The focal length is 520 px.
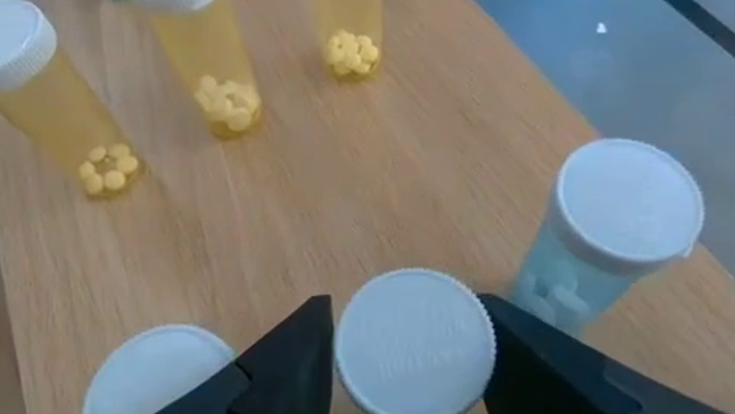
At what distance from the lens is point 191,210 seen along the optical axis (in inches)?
6.75

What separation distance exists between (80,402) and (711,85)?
5.698ft

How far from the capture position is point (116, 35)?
217 mm

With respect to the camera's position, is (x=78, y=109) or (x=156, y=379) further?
(x=78, y=109)

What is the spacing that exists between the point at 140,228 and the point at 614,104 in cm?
151.9

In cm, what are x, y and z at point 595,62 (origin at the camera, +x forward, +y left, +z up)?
(153.2, -67.0, 42.2)

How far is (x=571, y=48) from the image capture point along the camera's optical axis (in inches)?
61.69

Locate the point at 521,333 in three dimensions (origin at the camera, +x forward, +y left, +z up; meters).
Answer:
(0.084, -0.025, -0.021)

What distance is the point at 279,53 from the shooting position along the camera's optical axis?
0.207m

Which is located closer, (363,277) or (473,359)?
(473,359)

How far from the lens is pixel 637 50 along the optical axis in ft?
5.076

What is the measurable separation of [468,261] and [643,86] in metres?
1.558

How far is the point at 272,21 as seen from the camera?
21.6cm

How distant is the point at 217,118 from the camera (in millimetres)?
179

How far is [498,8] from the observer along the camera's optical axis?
1.675m

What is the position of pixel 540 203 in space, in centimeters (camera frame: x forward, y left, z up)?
(16.6, -5.5, 0.1)

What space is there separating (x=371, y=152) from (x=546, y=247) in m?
0.083

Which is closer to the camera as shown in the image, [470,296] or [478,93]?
[470,296]

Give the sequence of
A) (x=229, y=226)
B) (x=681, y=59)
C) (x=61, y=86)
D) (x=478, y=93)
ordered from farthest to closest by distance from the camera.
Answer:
(x=681, y=59), (x=478, y=93), (x=229, y=226), (x=61, y=86)

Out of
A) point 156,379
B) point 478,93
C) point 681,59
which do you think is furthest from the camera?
point 681,59

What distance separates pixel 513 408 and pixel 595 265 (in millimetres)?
31

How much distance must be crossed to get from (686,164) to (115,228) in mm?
1482

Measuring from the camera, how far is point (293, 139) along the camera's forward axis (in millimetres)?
186
